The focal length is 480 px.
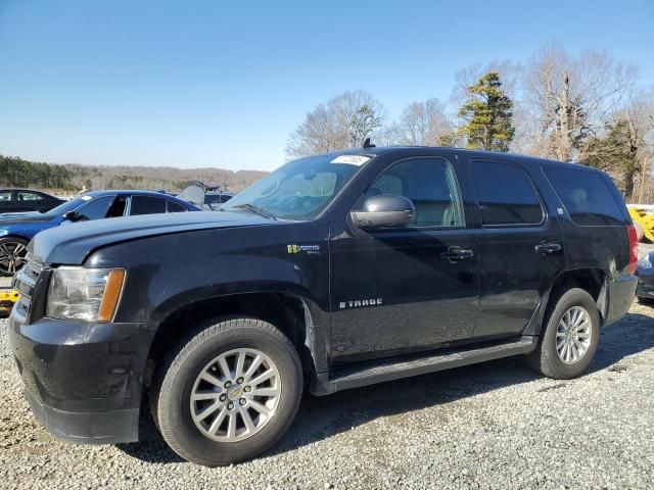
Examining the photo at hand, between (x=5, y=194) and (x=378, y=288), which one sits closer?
(x=378, y=288)

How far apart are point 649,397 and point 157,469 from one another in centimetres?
382

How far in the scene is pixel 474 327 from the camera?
3.66m

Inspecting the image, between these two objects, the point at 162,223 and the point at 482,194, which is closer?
the point at 162,223

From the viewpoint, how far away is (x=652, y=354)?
5145 mm

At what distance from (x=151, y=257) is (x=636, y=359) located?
4929 mm

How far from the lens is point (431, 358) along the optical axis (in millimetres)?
3463

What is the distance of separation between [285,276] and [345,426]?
123cm

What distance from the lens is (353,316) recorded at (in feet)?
10.1

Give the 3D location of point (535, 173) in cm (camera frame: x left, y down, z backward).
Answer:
(-186, -64, -428)

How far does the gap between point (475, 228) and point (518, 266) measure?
1.79ft

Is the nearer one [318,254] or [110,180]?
[318,254]

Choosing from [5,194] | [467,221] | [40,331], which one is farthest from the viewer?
[5,194]

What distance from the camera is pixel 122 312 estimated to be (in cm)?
241

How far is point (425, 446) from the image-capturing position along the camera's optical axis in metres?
3.02

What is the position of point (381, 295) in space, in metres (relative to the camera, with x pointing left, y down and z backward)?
(-0.36, 0.33, -3.16)

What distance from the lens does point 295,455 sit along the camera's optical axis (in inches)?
114

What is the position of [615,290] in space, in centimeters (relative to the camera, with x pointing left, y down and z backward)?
(-279, 44, -462)

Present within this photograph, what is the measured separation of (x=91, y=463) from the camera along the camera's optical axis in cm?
271

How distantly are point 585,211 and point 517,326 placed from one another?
1.39m

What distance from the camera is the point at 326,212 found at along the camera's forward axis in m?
3.08

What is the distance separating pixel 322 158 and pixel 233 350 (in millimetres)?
1787

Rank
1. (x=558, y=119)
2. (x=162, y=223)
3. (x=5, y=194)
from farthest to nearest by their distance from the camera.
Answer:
(x=558, y=119)
(x=5, y=194)
(x=162, y=223)
